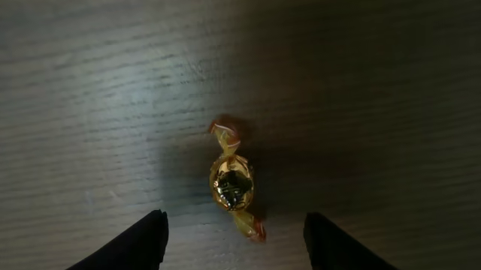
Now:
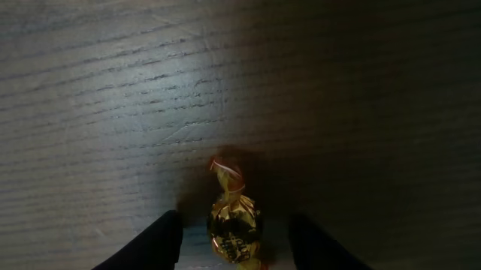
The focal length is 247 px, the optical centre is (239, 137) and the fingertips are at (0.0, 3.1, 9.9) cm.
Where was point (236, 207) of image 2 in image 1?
[233, 162]
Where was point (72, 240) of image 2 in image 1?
[89, 202]
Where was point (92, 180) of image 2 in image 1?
[108, 146]
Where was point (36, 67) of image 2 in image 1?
[64, 48]
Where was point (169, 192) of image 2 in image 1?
[174, 157]
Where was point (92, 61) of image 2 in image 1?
[112, 43]
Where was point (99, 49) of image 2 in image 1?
[118, 33]
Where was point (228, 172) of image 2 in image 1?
[226, 130]
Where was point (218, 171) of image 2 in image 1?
[217, 133]
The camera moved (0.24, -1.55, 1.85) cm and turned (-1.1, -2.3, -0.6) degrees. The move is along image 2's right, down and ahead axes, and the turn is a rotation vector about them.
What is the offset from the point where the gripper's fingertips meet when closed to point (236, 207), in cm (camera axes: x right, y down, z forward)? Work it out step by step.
Match in image 1: (233, 162)
Lens distortion: small
Corrected for the turn = (233, 162) rotated by (1.1, 2.3, 0.6) degrees = (243, 157)
Parallax in y = 157 - 207 = -50 px
Pixels from centre = 157 - 137 = 20 px
Depth = (focal length * move down - pixels from centre * move ahead) / parallax = (247 * (-1.55) - 20 * 1.85) / (-50) = (-382.85 - 37) / (-50) = -419.85 / (-50) = 8.4 cm
Right of the camera = (x - centre x) * depth / focal length = (236 - 239) * 8.4 / 247 = -0.1 cm
Down from the camera = (y - centre y) * depth / focal length = (207 - 137) * 8.4 / 247 = 2.4 cm
Offset = (right, down, depth) - fingertips = (-0.1, 2.4, 8.4) - (0.0, 3.1, 9.9) = (-0.1, -0.7, -1.5) cm
Is that point where the fingertips would close? maybe
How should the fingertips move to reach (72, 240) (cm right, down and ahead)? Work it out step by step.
Match in image 1: (89, 202)
Lens distortion: small
Corrected for the turn = (89, 202) rotated by (1.1, 2.3, 0.6) degrees = (102, 194)
Parallax in y = 194 - 240 = -46 px
Pixels from centre = 194 - 137 = 57 px
Depth = (focal length * move down - pixels from centre * move ahead) / parallax = (247 * (-1.55) - 57 * 1.85) / (-46) = (-382.85 - 105.45) / (-46) = -488.3 / (-46) = 10.6 cm
Right of the camera = (x - centre x) * depth / focal length = (72 - 239) * 10.6 / 247 = -7.2 cm
Down from the camera = (y - centre y) * depth / focal length = (240 - 137) * 10.6 / 247 = 4.4 cm
Offset = (right, down, depth) - fingertips = (-7.2, 4.4, 10.6) - (0.0, 3.1, 9.9) = (-7.2, 1.3, 0.7) cm
Is that point where the fingertips would close? no
